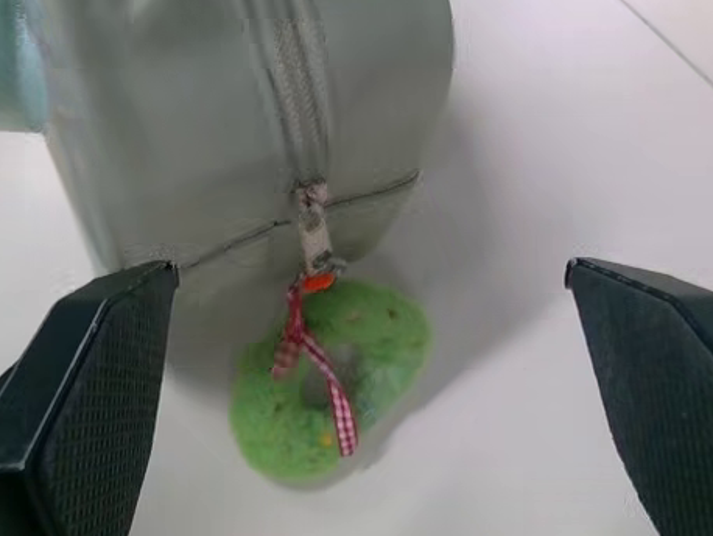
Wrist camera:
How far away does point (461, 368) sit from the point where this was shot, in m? ~0.226 m
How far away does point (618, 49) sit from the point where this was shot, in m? ~0.335 m
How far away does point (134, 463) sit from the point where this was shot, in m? ~0.078 m
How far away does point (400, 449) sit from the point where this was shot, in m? ~0.211 m
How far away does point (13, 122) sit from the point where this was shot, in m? ~0.170 m
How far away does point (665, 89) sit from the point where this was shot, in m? ~0.326 m
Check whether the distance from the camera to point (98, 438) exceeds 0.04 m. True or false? true
